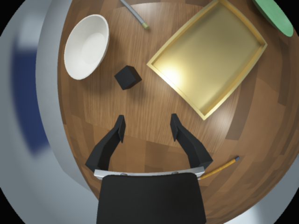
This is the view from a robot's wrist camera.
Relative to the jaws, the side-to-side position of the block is three centimetres left.
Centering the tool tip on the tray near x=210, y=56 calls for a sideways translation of ten centimetres right.
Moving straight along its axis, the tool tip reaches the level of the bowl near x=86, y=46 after thirteen centimetres.
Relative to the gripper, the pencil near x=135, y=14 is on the left.
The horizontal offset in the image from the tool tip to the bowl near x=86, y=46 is thirteen centimetres left.
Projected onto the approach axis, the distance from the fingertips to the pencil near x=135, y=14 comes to eleven centimetres.
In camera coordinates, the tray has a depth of thirteen centimetres.
